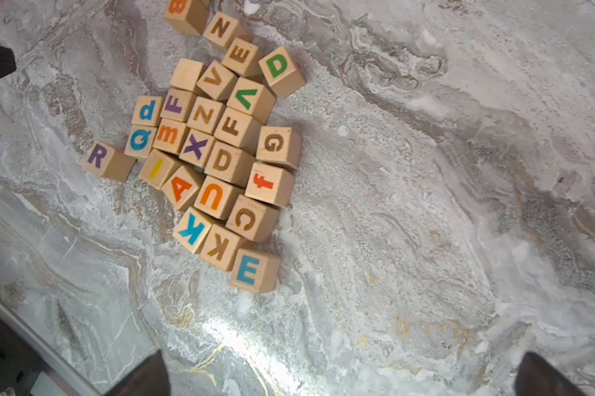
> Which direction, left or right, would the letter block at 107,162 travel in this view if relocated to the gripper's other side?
Right.
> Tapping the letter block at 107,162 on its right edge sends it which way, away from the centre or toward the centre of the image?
Away from the centre.
